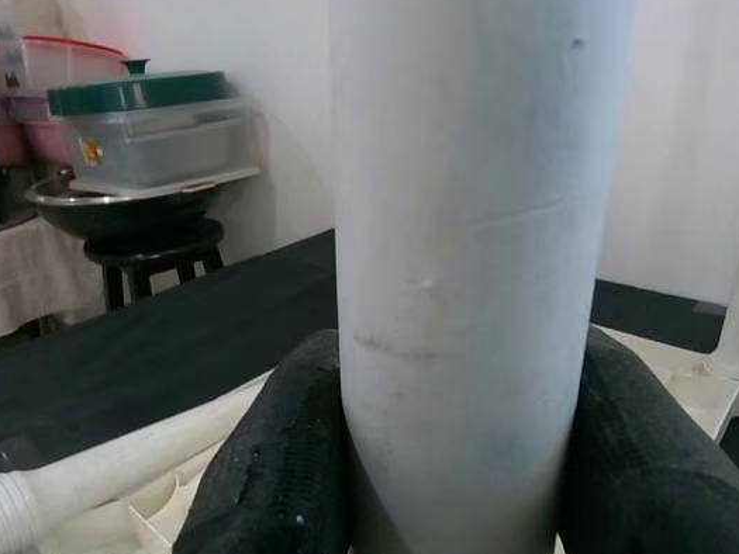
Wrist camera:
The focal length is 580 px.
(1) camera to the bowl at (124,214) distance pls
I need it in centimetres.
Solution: 97.9 cm
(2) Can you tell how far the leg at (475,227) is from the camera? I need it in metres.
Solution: 0.056 m
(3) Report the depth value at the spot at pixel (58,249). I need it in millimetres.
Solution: 1120 mm
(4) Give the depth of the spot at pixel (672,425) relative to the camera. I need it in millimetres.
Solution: 61 mm
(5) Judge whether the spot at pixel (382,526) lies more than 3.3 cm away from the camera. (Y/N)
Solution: Y
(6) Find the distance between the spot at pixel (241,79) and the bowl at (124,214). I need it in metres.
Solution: 0.303 m
